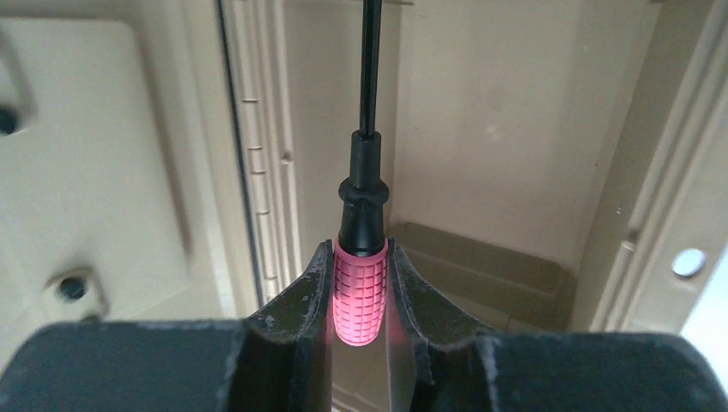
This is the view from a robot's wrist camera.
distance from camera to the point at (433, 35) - 33 cm
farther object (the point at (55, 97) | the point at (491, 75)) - The point at (491, 75)
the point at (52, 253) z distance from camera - 19 cm
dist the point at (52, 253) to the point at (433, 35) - 31 cm
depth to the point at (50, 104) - 17 cm
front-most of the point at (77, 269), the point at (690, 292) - The point at (690, 292)
